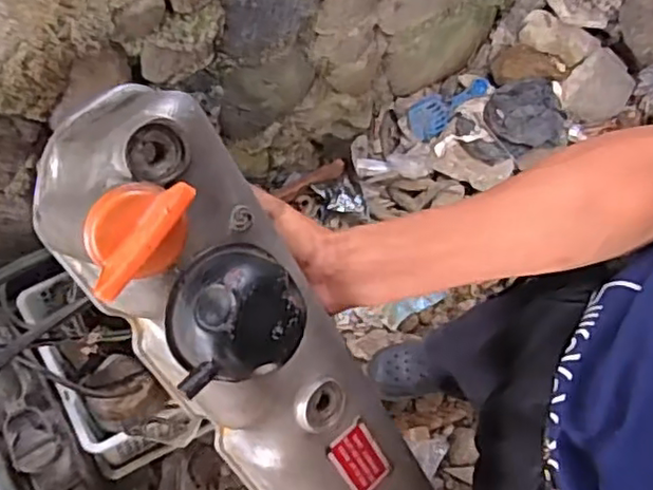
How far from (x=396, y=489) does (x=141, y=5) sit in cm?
88.5

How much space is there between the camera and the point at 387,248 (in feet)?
1.568

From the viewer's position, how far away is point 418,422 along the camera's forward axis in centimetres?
146.8

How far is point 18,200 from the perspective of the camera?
1240mm

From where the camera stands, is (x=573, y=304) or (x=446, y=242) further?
(x=573, y=304)

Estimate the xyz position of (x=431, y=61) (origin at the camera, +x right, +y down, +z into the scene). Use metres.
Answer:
(0.266, -0.460, 1.607)

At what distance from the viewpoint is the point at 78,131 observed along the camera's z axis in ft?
1.344

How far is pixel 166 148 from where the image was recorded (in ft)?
1.252

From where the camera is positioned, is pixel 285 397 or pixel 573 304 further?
pixel 573 304

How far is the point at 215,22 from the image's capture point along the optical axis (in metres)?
1.175

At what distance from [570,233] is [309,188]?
3.948 ft

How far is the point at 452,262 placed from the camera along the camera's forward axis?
1.543ft

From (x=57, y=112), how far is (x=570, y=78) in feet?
3.918

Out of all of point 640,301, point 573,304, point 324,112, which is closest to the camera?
point 640,301

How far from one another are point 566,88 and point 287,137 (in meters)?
0.720

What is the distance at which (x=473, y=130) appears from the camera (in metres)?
1.633

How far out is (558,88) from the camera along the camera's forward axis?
5.343 ft

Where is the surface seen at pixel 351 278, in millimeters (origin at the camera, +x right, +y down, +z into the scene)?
(20, 23, 486)

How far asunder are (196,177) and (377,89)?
1289 mm

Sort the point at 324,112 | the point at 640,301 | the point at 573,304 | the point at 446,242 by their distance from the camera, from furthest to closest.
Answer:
the point at 324,112
the point at 573,304
the point at 446,242
the point at 640,301

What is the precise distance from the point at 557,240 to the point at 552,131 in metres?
1.273

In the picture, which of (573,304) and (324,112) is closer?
(573,304)

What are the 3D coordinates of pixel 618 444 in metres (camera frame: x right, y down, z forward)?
(0.174, 0.117, 0.390)
